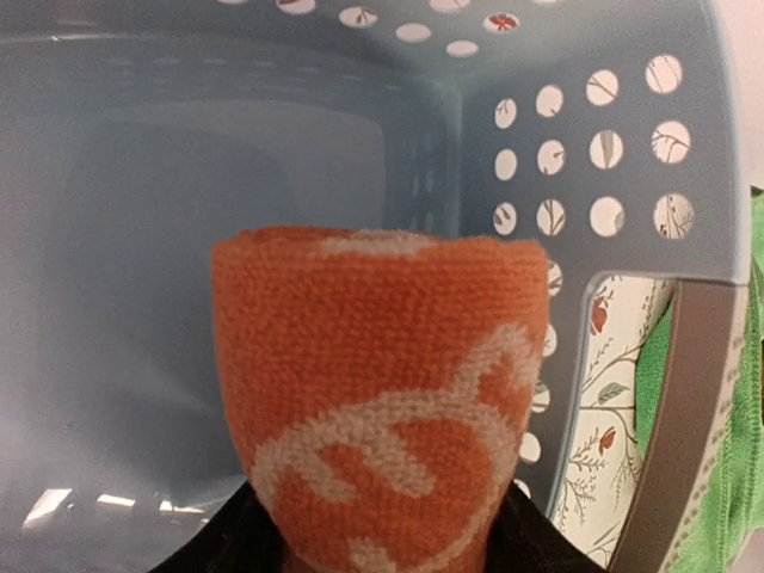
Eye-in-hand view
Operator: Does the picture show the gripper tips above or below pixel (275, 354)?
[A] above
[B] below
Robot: B
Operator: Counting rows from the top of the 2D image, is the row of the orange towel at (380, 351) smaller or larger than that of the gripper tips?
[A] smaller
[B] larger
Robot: A
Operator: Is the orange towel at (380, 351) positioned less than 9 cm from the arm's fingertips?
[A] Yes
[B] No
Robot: A
